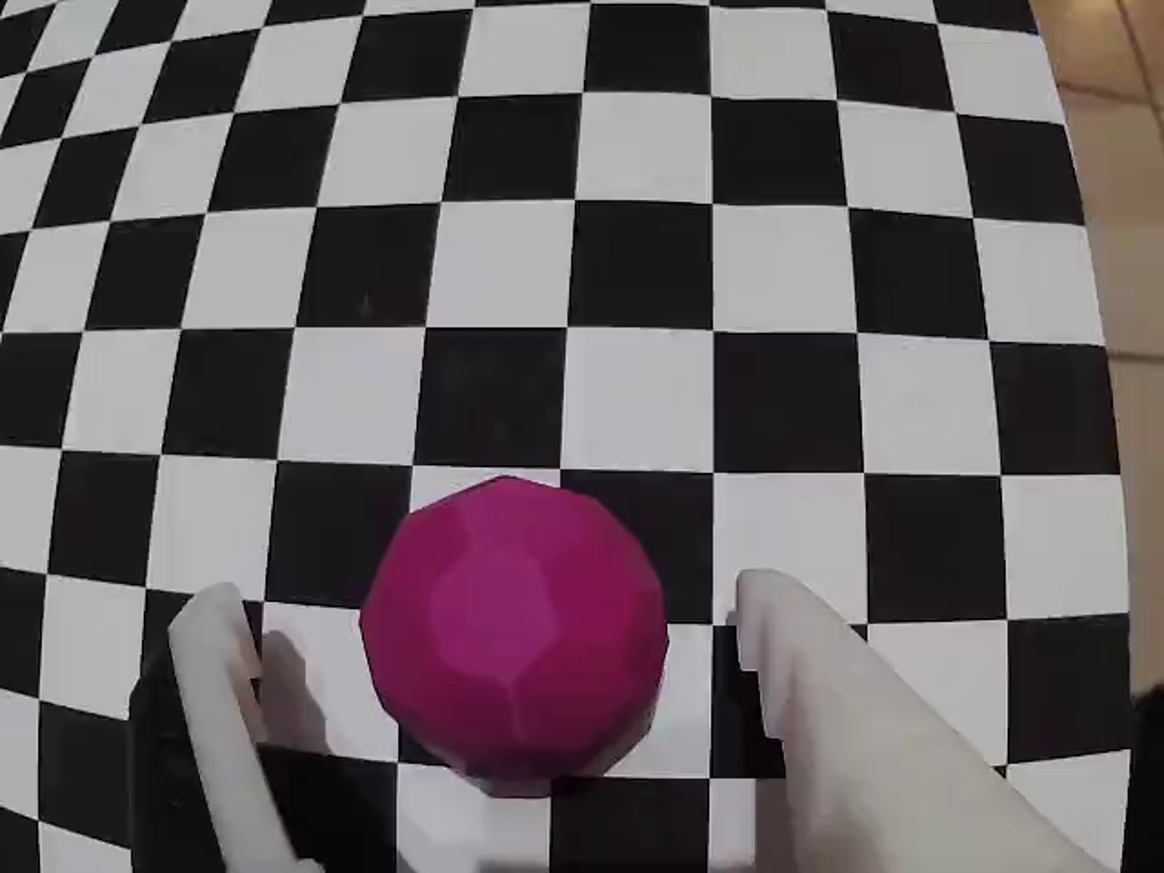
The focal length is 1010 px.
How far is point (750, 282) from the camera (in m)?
0.14
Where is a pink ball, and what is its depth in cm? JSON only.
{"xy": [515, 622], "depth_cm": 9.7}
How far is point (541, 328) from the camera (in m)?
0.14
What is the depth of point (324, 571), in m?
0.13
